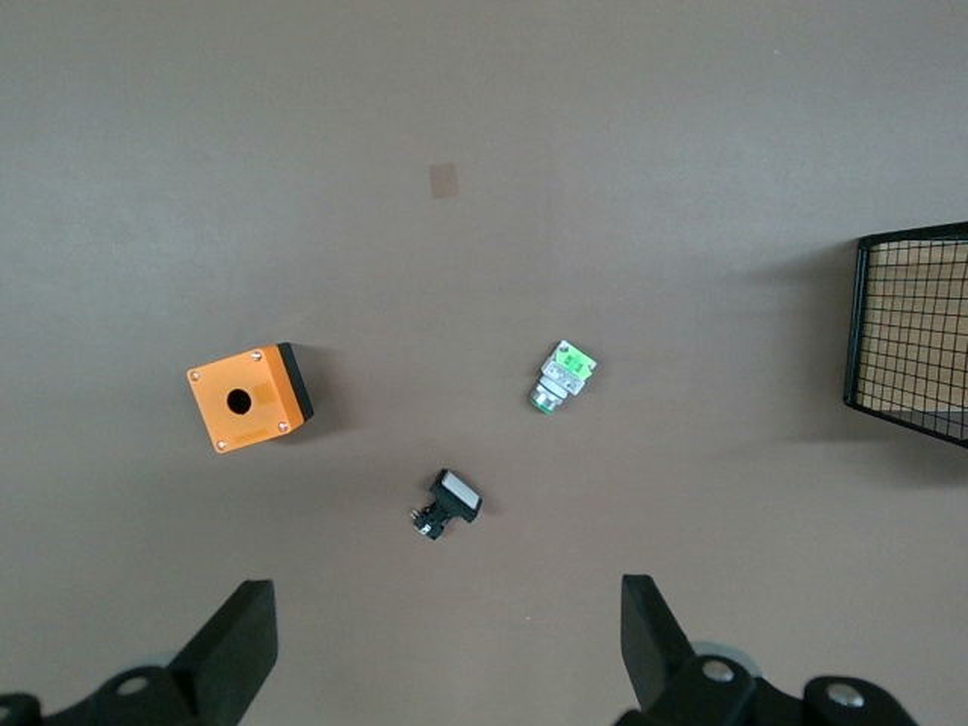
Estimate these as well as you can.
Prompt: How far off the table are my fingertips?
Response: ~0.391 m.

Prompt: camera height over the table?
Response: ~0.544 m.

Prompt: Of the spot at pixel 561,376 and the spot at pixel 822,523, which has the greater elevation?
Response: The spot at pixel 561,376.

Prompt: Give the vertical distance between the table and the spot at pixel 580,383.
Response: ~0.027 m.

